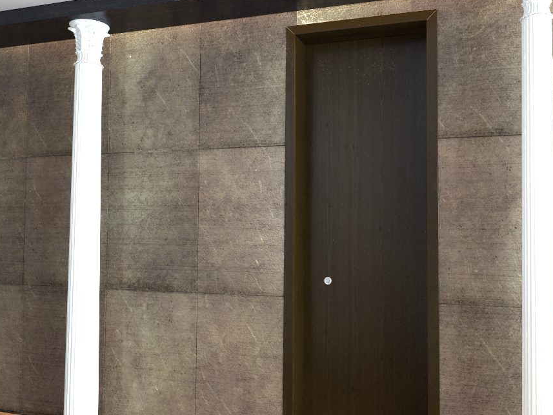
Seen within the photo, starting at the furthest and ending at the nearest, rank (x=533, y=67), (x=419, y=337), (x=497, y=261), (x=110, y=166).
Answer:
1. (x=110, y=166)
2. (x=419, y=337)
3. (x=497, y=261)
4. (x=533, y=67)

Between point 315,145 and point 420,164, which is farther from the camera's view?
point 315,145

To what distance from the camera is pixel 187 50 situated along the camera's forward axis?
4.11 meters

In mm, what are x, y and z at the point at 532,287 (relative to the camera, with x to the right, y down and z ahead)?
(1349, 421, 2979)

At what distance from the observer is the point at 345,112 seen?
12.9ft

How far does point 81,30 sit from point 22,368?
2.60 metres

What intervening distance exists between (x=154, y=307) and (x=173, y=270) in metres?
0.31

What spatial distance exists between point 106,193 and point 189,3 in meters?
1.52

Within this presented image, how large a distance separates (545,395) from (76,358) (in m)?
2.93

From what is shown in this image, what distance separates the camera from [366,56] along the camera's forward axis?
3.89 m

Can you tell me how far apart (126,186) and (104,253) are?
0.53m

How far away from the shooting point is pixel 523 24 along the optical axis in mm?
3095

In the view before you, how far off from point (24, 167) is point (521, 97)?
144 inches

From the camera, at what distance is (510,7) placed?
3358mm

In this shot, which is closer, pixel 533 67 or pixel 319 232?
pixel 533 67

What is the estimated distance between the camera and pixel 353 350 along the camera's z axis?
151 inches

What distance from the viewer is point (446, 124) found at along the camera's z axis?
346 cm

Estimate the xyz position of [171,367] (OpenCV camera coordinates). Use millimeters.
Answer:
(-739, 1126, 4044)

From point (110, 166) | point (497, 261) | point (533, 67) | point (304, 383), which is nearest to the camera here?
point (533, 67)

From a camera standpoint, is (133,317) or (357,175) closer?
(357,175)

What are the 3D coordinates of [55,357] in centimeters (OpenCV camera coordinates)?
(-168, 114, 439)

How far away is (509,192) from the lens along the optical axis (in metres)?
3.32

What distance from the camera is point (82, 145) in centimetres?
401
